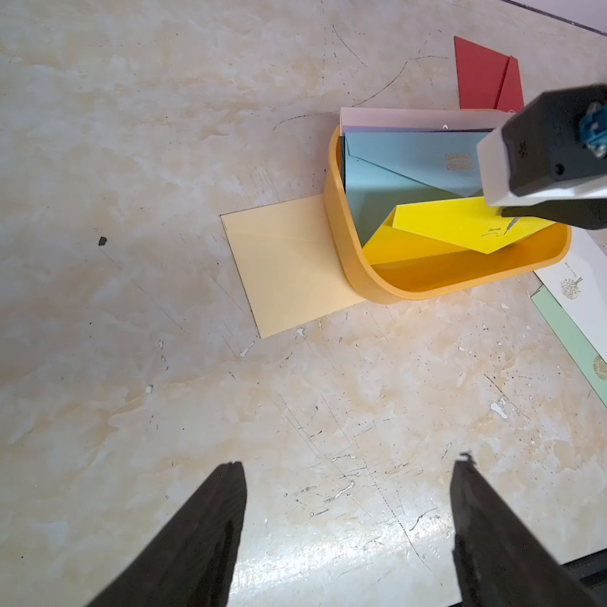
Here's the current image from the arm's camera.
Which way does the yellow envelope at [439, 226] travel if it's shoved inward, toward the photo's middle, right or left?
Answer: left
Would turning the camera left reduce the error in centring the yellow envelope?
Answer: no
